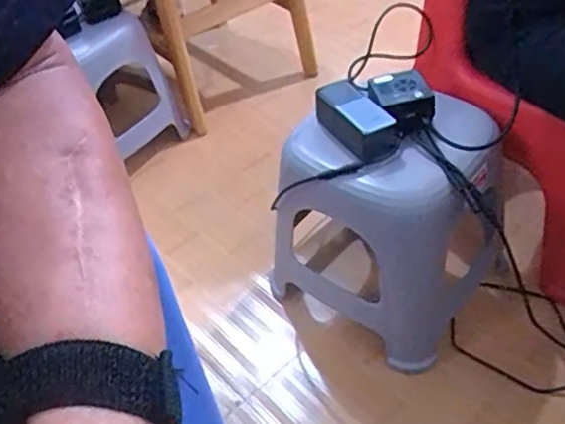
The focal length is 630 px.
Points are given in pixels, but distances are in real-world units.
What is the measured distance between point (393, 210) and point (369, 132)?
11.0cm

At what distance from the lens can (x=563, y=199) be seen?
960mm

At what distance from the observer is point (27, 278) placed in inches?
8.52

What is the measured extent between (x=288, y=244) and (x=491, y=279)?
35.3 centimetres

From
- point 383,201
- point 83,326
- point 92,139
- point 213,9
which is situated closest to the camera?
point 83,326

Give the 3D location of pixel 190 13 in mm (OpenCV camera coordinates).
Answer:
(-290, -625, 1973)

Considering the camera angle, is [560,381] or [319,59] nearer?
[560,381]

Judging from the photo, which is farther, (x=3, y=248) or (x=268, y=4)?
(x=268, y=4)

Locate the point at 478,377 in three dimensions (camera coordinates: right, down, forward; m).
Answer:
(0.294, 0.248, 0.946)

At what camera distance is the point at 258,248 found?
3.920 feet

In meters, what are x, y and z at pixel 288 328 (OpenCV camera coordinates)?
(0.011, 0.195, 1.049)

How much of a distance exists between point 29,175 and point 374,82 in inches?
29.91

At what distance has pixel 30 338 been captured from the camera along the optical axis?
0.203 meters

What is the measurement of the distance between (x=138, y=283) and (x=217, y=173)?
1.216m

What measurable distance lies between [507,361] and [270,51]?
114.6 cm

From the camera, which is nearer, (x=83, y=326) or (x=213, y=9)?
(x=83, y=326)

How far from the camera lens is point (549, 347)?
0.946m

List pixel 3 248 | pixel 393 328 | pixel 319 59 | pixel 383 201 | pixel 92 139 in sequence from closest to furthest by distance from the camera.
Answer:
1. pixel 3 248
2. pixel 92 139
3. pixel 383 201
4. pixel 393 328
5. pixel 319 59

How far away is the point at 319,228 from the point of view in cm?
118.7

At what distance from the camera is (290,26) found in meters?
1.652

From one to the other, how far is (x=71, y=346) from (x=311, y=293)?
0.830 meters

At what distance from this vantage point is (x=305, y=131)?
954 mm

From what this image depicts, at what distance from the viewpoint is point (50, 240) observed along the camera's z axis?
22.6 cm
